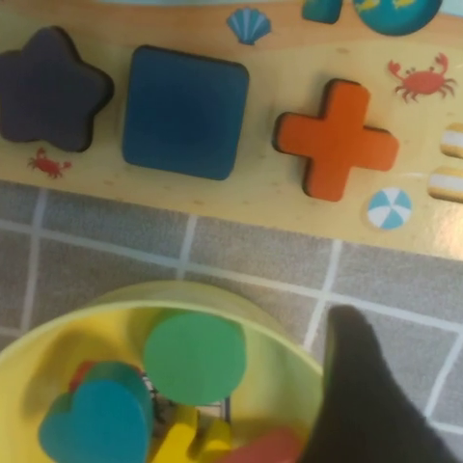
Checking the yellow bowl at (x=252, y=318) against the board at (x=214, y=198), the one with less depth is the yellow bowl.
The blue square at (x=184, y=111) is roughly 1.3 in across.
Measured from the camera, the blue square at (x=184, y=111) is 6.6 in away.
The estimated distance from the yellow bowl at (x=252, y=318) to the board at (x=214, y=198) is 1.8 in.
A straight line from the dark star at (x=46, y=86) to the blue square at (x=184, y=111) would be 1.6 in long.
